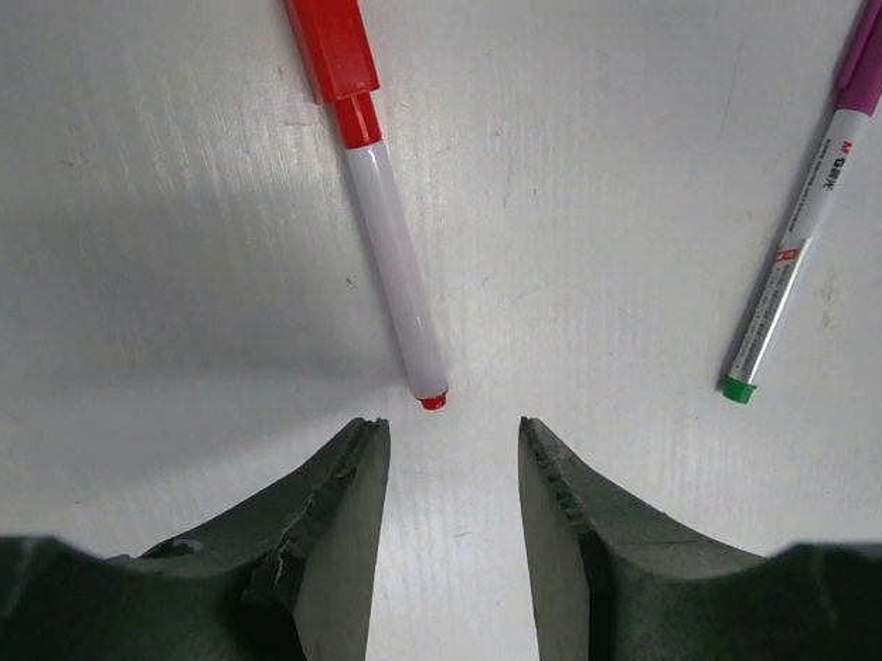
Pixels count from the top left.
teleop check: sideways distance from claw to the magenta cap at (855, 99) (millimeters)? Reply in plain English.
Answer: 123 mm to the right, more or less.
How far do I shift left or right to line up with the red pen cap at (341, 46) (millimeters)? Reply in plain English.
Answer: From here, 22 mm to the left.
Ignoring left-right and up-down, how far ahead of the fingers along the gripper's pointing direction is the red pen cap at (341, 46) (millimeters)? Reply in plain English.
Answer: 42 mm forward.
